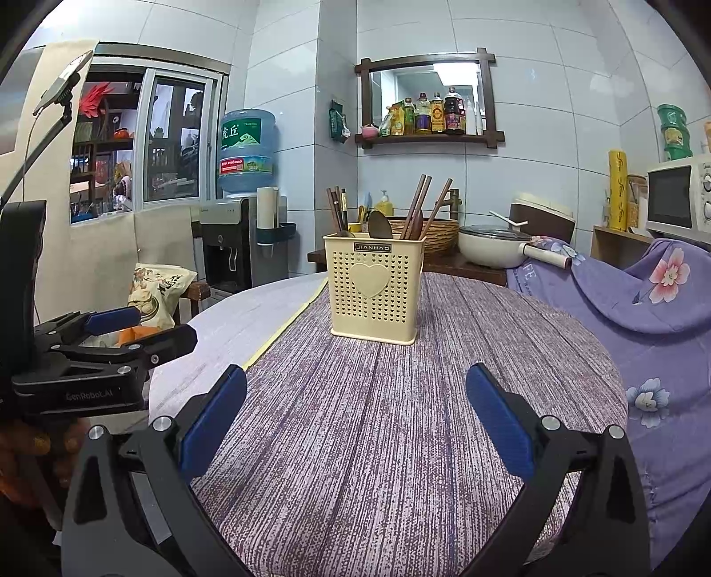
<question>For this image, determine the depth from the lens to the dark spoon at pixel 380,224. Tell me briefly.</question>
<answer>I'd estimate 41.3 centimeters.</answer>
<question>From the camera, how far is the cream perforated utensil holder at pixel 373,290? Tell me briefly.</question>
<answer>That's 38.5 centimeters.</answer>
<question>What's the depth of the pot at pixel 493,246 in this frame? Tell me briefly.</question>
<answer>81.2 centimeters or so.</answer>
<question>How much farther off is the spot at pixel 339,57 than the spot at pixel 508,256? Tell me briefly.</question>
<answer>26.9 centimeters, approximately.</answer>
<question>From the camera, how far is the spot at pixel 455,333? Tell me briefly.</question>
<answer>I'd estimate 42.5 centimeters.</answer>
